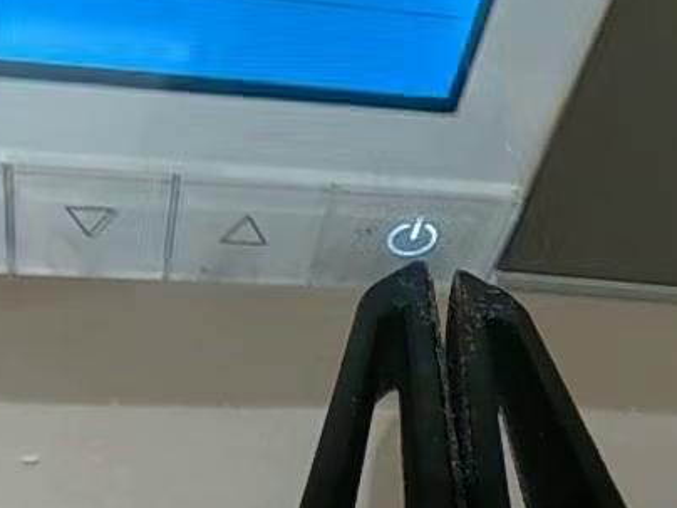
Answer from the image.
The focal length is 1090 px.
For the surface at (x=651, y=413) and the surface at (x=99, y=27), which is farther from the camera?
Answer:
the surface at (x=651, y=413)
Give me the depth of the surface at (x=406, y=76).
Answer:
about 10.4 cm
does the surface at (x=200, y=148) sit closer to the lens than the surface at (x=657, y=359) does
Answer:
yes
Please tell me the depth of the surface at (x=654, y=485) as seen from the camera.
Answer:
about 19.5 cm
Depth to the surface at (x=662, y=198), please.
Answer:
about 12.3 cm
